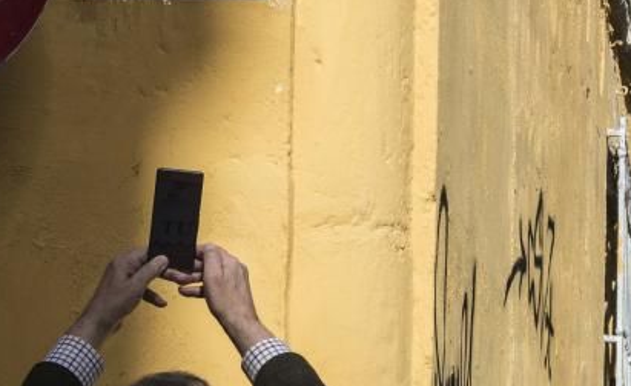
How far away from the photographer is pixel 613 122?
369 inches

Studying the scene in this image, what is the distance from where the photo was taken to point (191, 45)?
4.36m

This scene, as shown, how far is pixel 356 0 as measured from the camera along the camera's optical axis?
4311 millimetres

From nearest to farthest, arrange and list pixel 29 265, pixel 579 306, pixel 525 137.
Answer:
pixel 29 265
pixel 525 137
pixel 579 306

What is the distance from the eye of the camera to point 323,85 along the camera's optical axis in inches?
169

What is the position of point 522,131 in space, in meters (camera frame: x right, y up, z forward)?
(0.52, 0.15, 5.83)

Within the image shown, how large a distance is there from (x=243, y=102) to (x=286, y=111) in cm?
8

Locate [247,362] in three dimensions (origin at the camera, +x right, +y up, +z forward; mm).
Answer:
(-104, -260, 3614)

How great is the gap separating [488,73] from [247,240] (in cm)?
104

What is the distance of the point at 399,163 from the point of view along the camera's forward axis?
4284 mm

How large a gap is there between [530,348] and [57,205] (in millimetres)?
2007

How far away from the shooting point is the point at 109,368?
4.32 m

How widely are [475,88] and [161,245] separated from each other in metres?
1.25

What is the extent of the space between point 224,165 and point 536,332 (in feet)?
6.90

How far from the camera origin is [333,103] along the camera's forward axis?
4.29 metres

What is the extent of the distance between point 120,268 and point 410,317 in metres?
0.74

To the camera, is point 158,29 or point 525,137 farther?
point 525,137

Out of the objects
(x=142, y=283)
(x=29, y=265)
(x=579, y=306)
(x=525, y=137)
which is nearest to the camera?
(x=142, y=283)

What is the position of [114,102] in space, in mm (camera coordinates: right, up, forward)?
(-377, 170, 4395)

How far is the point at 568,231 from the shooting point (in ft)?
23.7

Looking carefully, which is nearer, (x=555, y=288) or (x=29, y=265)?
(x=29, y=265)

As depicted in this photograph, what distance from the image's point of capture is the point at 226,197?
14.2ft

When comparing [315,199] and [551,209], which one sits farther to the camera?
[551,209]
